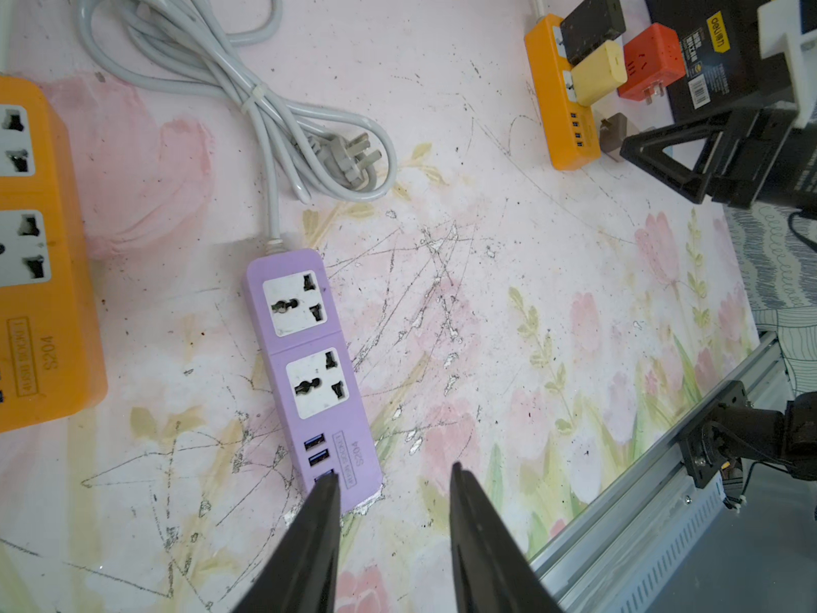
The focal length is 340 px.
How far past the fingertips, in the pointing direction, is the socket at (302,343)? Answer in inches.
Answer: 4.7
Follow the gripper's pointing line: does it get within 1.6 inches of the socket at (302,343)? Answer yes or no.
Answer: no
